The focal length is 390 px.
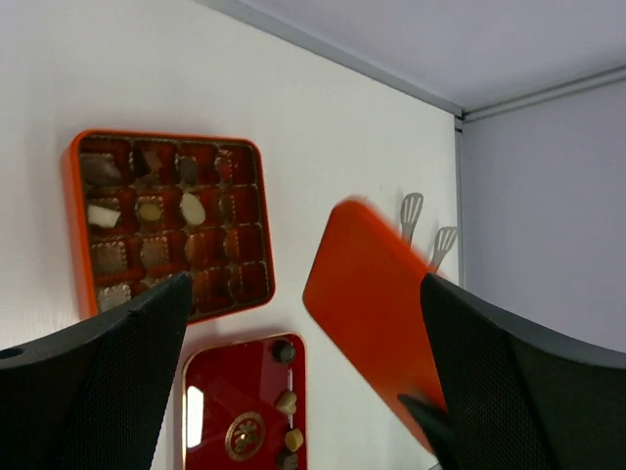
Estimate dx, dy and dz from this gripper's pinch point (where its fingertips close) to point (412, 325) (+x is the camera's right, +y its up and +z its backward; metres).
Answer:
(0.064, -0.036, -0.087)

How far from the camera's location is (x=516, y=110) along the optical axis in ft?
2.693

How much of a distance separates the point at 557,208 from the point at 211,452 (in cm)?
75.5

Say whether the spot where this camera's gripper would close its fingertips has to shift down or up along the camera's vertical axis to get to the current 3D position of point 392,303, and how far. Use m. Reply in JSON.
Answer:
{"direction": "down", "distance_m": 0.022}

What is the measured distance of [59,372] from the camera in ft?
0.235

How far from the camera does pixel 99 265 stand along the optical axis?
1.160 feet

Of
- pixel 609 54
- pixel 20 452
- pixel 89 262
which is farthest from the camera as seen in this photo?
pixel 609 54

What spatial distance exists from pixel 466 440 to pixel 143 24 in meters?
0.465

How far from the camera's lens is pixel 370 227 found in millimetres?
225

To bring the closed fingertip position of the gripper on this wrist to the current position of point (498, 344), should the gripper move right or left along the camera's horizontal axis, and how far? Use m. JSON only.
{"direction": "right", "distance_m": 0.047}

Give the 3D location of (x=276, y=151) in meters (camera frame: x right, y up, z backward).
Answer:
(-0.050, 0.114, -0.509)

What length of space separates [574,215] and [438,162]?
281 millimetres

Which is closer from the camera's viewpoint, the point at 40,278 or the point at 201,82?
the point at 40,278

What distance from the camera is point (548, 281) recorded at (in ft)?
2.550

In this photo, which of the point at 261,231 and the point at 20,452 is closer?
the point at 20,452

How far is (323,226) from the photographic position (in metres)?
0.558

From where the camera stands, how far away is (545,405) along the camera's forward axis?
7.2cm

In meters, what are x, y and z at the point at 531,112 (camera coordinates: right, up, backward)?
(0.457, 0.263, -0.799)

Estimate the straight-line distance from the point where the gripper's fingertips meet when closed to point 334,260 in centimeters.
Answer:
10.6

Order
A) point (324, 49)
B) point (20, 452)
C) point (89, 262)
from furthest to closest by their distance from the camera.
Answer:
point (324, 49) → point (89, 262) → point (20, 452)

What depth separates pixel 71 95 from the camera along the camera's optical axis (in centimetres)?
35.5

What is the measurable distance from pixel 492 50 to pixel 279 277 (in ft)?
1.671

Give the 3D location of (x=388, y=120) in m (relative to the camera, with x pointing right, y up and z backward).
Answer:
(0.132, 0.205, -0.678)

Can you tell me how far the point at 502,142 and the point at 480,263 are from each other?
0.904 ft

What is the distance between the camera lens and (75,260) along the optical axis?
35.1 centimetres
